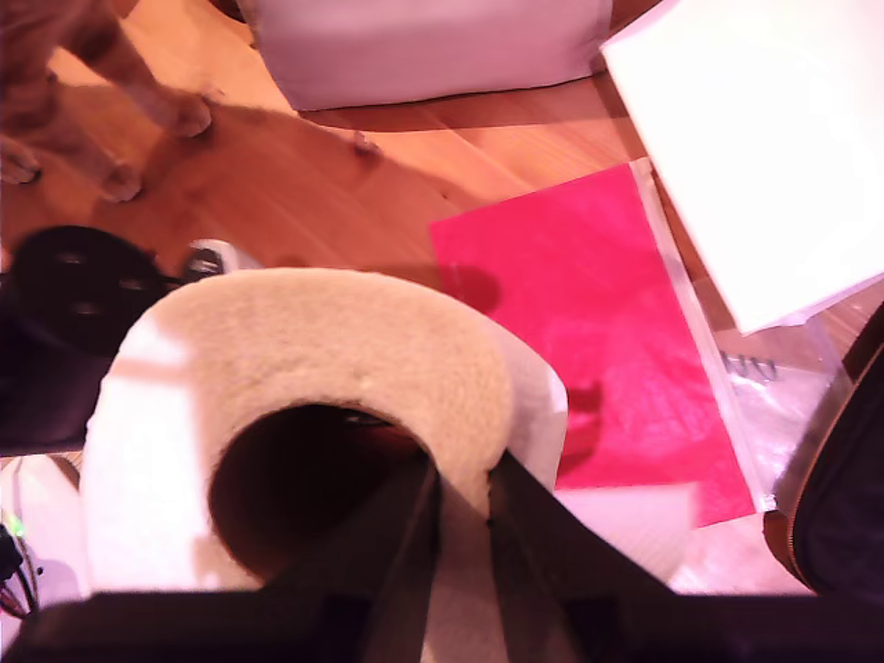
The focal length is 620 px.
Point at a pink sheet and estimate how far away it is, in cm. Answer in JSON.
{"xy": [567, 252], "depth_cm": 46.0}
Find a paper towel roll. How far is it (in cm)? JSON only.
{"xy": [243, 346], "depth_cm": 11.0}
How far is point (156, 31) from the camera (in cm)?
59.1
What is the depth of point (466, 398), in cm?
10.9
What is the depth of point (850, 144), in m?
0.348
